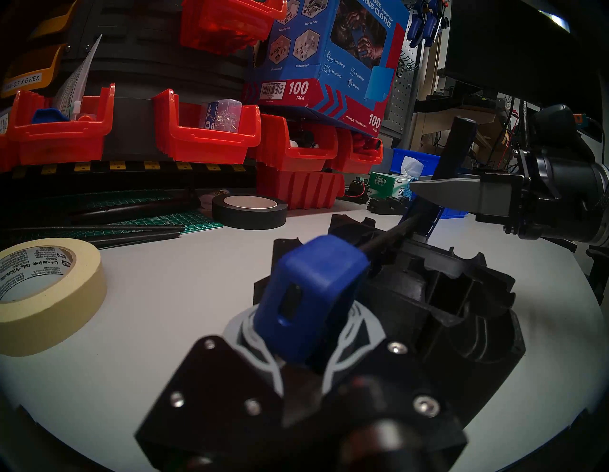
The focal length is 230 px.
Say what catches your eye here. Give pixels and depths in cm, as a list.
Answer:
- black tape roll [250,210]: 29.7 cm

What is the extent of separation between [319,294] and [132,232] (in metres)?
0.253

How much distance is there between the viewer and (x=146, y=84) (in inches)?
12.17

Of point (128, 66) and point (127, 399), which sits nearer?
point (127, 399)

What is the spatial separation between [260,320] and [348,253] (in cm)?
4.0

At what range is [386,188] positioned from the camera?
643 millimetres

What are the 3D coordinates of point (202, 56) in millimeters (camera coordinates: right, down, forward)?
(-170, -301, 336)

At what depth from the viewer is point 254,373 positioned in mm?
66

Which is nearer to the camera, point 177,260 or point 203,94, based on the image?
point 177,260

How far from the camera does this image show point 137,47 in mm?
270

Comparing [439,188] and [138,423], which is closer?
[138,423]

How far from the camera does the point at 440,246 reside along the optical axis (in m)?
0.352

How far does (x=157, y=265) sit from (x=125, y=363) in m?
0.105

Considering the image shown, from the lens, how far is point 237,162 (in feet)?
0.922

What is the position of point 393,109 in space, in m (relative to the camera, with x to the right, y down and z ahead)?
(0.293, -0.417, 0.711)

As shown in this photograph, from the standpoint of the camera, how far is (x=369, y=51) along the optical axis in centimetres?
29.8

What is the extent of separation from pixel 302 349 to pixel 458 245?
0.405 metres

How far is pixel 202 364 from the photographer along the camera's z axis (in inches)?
2.63
